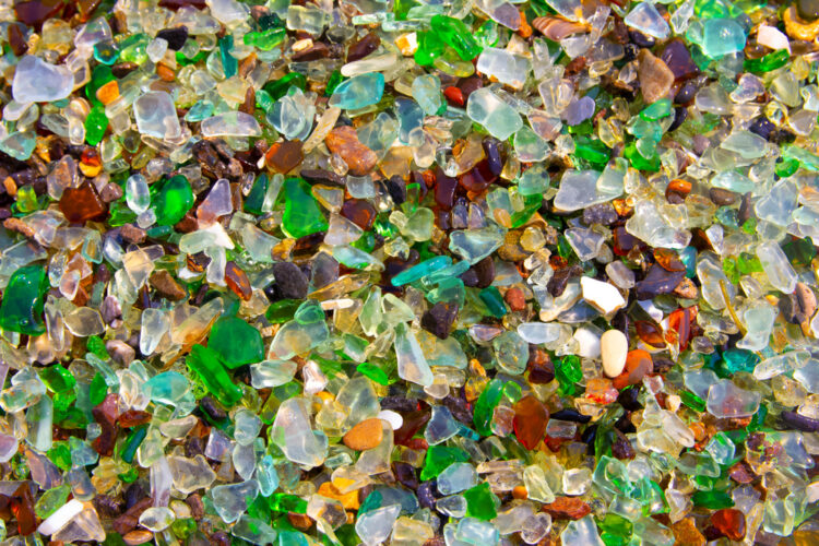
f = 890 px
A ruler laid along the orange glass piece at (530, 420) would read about 1.3 cm.
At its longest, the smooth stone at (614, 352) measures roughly 1.1 cm.
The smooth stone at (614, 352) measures 0.6 cm across.
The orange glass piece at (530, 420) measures 0.8 cm across.
